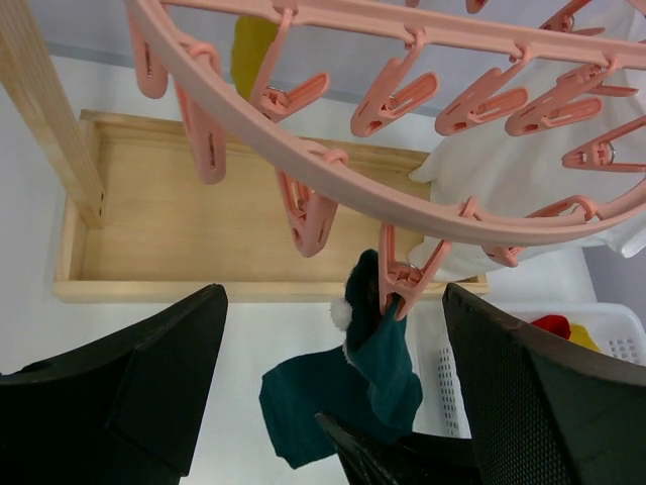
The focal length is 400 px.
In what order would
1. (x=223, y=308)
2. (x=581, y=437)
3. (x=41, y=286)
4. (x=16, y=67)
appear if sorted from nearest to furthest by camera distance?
(x=581, y=437), (x=223, y=308), (x=16, y=67), (x=41, y=286)

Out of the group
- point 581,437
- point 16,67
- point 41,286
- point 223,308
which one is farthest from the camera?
point 41,286

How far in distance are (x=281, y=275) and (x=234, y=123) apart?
0.426m

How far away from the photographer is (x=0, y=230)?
462 mm

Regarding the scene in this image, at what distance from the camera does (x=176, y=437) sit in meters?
0.105

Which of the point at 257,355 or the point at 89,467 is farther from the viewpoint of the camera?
the point at 257,355

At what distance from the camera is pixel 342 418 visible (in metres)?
0.283

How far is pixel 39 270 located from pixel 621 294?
0.936m

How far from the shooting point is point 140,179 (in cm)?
53.1

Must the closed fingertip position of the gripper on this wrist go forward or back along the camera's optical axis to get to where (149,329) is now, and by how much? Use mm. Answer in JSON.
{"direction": "back", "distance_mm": 49}

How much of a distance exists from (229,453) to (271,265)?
236 mm

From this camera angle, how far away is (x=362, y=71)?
67.3 cm

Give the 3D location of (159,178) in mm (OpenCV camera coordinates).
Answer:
(-231, -89, 540)

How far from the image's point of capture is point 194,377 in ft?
0.388

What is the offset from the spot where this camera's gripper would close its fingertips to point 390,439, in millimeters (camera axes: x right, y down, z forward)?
(40, 110, 110)

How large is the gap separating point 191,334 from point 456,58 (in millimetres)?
691

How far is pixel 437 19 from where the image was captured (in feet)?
0.557

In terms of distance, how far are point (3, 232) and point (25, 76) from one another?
11.60 inches

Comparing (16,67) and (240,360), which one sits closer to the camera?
(16,67)

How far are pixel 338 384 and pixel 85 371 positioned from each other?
24.1 cm

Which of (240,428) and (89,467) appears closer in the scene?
(89,467)

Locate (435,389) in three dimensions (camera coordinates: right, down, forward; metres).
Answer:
(0.155, 0.211, 0.566)

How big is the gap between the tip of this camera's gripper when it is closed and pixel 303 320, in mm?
402

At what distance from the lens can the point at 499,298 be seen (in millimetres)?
656

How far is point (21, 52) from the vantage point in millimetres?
248

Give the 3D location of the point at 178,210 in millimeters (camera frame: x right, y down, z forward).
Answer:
(-203, -44, 533)

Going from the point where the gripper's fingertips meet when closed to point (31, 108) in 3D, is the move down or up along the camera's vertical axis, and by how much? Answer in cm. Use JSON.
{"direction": "up", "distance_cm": 11.6}
